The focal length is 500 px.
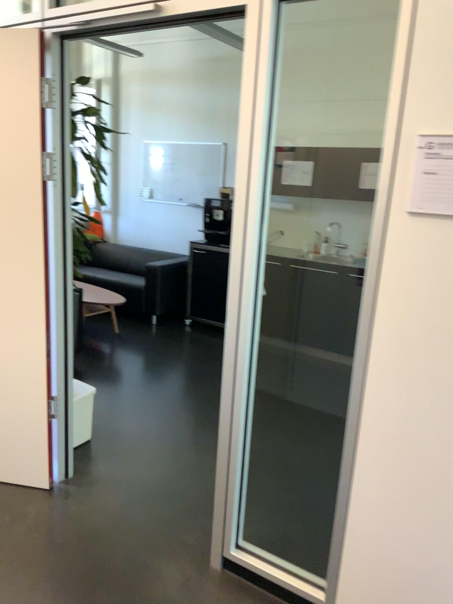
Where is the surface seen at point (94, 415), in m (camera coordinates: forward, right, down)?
(3.28, -0.85, 0.78)

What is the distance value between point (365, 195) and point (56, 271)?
3112mm

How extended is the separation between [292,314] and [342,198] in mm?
1152

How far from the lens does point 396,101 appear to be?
141 cm

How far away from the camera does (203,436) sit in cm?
306

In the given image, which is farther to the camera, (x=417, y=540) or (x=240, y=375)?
(x=240, y=375)

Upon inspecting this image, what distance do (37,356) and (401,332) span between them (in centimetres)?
166

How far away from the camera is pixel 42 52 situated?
82.4 inches

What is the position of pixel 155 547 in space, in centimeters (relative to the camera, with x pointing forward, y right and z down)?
(214, -30, 107)

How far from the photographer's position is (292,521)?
236 cm

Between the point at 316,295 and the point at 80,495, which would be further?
the point at 316,295

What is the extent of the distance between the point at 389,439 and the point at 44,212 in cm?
167

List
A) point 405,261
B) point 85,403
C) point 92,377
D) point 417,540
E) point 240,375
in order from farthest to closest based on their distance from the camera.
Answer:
1. point 92,377
2. point 85,403
3. point 240,375
4. point 417,540
5. point 405,261

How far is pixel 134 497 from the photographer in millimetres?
2455

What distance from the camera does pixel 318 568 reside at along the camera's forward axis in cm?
209

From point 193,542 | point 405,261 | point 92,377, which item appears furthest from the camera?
point 92,377

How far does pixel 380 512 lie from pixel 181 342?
328 cm

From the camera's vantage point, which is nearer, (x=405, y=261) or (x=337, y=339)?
(x=405, y=261)

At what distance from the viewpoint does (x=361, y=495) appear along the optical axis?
66.1 inches

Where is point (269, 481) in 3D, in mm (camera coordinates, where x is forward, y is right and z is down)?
(2676, 230, 986)

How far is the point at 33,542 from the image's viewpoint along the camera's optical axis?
212 cm

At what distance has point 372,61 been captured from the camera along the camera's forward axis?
4.41 metres

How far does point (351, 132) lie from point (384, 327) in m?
3.65
